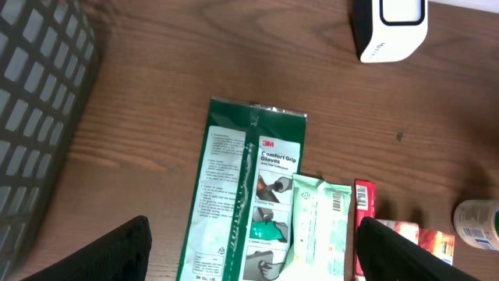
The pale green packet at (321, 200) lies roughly two hundred fifty-four millimetres from the fingertips.
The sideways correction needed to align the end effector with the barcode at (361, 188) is one hundred fifty-five millimetres right.
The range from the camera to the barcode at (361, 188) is three hundred fifty-five millimetres.
